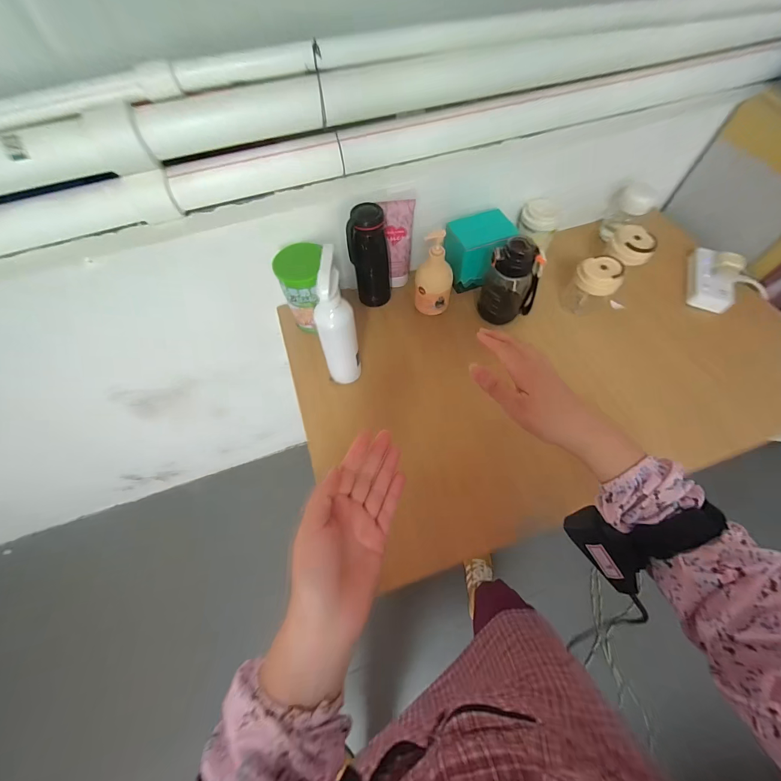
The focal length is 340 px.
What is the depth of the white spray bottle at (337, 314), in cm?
57.0
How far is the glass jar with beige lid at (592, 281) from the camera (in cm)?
69.0
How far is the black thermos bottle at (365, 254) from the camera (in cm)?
68.2
